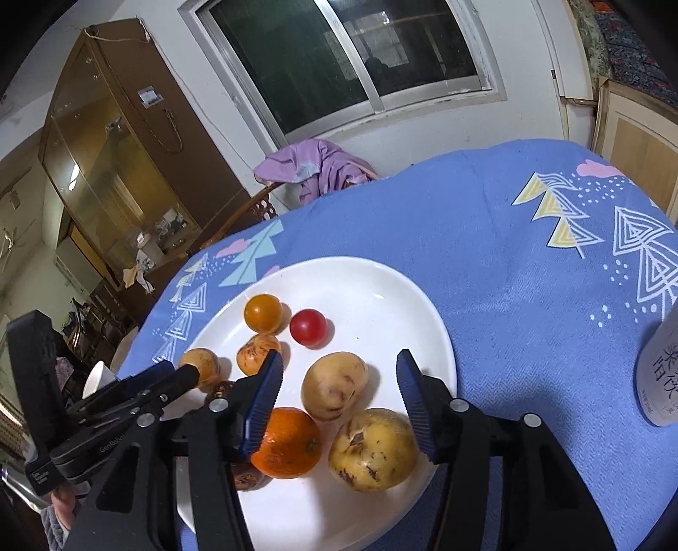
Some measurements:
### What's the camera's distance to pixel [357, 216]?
Around 331 mm.

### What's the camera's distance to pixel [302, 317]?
Around 203 mm.

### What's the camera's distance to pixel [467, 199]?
Around 263 mm.

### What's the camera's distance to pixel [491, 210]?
Around 235 mm.

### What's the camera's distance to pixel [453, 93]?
Around 855 mm.

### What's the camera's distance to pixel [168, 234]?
Around 1274 mm.

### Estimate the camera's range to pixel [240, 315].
Its depth is about 264 mm.

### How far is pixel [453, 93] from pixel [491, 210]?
Approximately 1077 mm.

